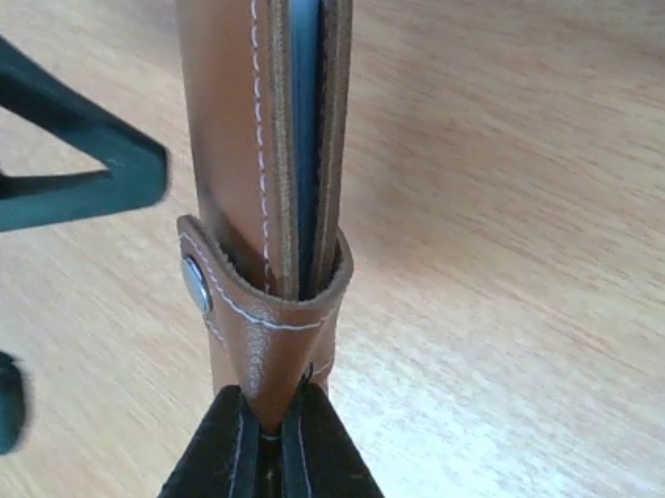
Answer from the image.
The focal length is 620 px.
Prompt: Report the depth value at the surface at x=368, y=442. Measure in cm.
Response: approx. 19.6 cm

Prompt: Report the depth value at the surface at x=142, y=387. Measure in cm.
Response: approx. 25.2 cm

Prompt: Report the depth value at the surface at x=436, y=132. Measure in cm.
Response: approx. 17.1 cm

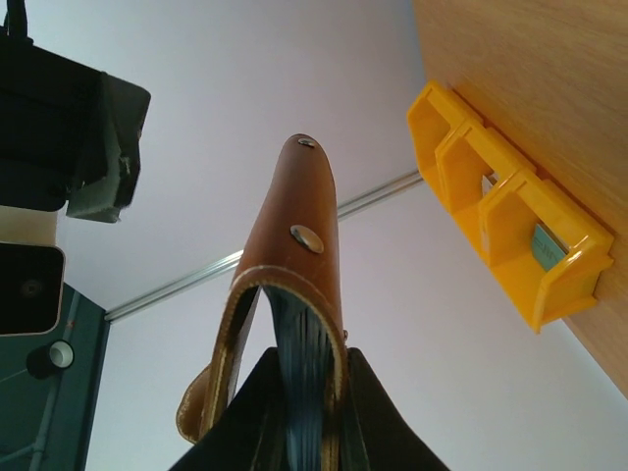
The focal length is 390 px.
Prompt: Report the depth value at the surface at x=469, y=227. Measure in cm.
Response: approx. 61.3 cm

Prompt: Report the depth value at the surface at x=448, y=305. Measure in cm.
Response: approx. 70.9 cm

Prompt: Report the depth value at the surface at x=122, y=319. Measure in cm.
Response: approx. 104.5 cm

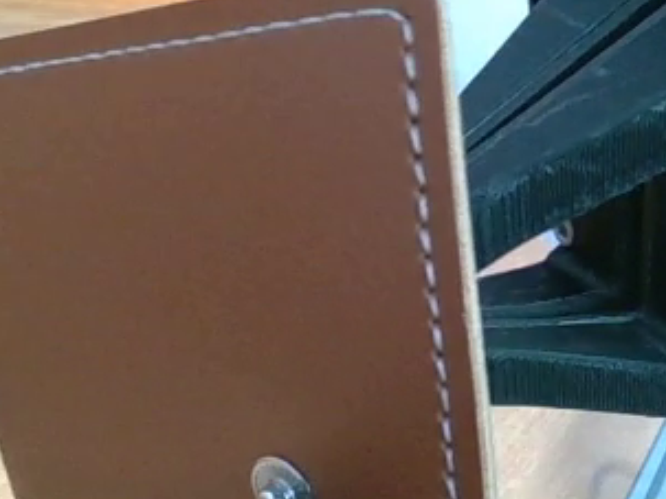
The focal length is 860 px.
Prompt: Report the depth value at the surface at x=185, y=431. Measure in cm.
Response: approx. 10.3 cm

Prompt: Report the depth value at the surface at x=447, y=308. Measure in cm.
Response: approx. 7.6 cm

Prompt: Report the depth value at the surface at x=253, y=69. Measure in cm.
Response: approx. 8.1 cm

